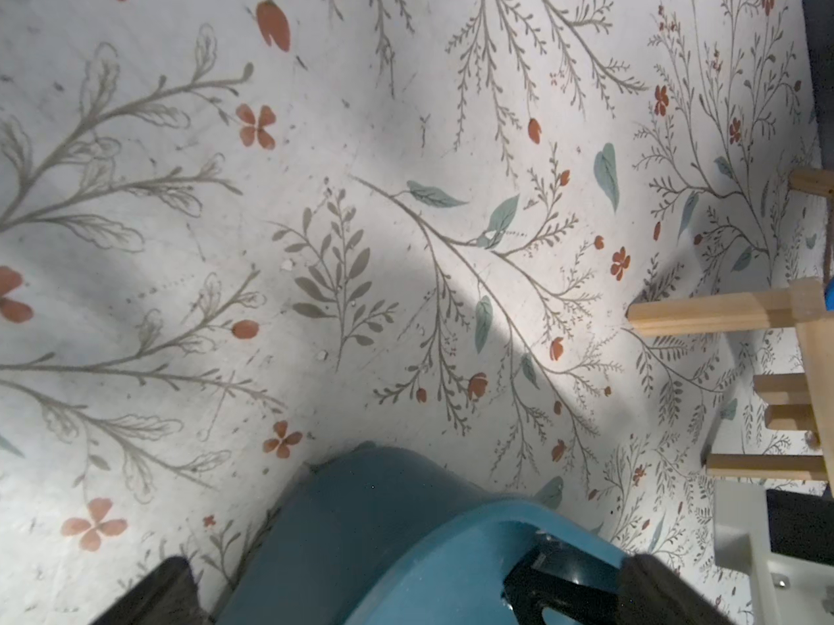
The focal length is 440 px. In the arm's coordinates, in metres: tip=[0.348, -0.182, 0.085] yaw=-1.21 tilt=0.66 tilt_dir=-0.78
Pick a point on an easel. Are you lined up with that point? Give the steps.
Easel: at (828, 397)
Where the gripper would land, going straight down: (284, 447)
Offset right in the picture ≈ 0.230 m
Offset up in the picture ≈ -0.005 m, after correcting for the viewing angle (in raw pixels, the point is above the landing spot)
Picture right, in the arm's axes = (cos(yaw), sin(yaw)) = (cos(-1.21), sin(-1.21)) = (0.353, -0.936)
Picture up, in the arm's axes = (-sin(yaw), cos(yaw)) = (0.936, 0.353)
Move = offset right · picture right + offset up · picture up = 0.230 · (0.353, -0.936) + (-0.005) · (0.936, 0.353) = (0.077, -0.217) m
New position = tip + move = (0.348, -0.182) + (0.077, -0.217) = (0.425, -0.399) m
Distance to move = √(0.077² + (-0.217)²) = 0.230 m
Lined up (within 0.02 m)? 0.230 ≥ 0.02, so no
